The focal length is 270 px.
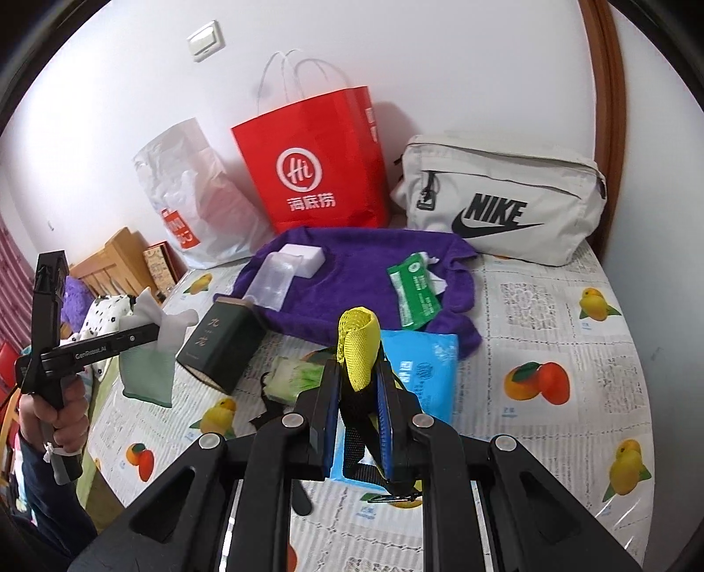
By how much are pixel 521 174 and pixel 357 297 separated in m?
0.311

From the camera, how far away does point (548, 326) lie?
0.938 feet

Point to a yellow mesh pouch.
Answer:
(359, 348)

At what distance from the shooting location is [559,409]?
212 millimetres

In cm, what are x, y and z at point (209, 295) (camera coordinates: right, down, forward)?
(-30.2, -0.8, 49.4)

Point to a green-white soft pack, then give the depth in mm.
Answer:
(295, 379), 286 mm

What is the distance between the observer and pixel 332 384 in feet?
0.307

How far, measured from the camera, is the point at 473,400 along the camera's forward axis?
252mm

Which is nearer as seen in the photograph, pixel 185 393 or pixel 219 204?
pixel 185 393

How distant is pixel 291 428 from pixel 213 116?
69.0cm

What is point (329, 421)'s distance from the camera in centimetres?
7.6

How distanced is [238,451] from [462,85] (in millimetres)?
571

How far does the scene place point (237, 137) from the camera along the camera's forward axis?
394 millimetres

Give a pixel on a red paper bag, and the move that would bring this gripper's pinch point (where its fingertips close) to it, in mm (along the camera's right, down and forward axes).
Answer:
(313, 167), offset (-76, -256, 281)

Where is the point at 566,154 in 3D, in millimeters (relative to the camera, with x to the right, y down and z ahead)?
(320, -223, 278)

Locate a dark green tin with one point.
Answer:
(225, 348)

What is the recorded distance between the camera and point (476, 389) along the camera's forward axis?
0.259 m

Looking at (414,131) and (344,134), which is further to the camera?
(414,131)

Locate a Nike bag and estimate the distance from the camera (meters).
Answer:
(502, 207), 0.339 meters

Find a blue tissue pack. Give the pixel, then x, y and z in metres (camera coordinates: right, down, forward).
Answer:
(423,370), at (0.058, 0.062, 0.228)

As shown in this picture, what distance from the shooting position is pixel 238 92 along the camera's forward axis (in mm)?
420

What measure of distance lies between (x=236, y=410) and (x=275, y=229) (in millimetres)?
383
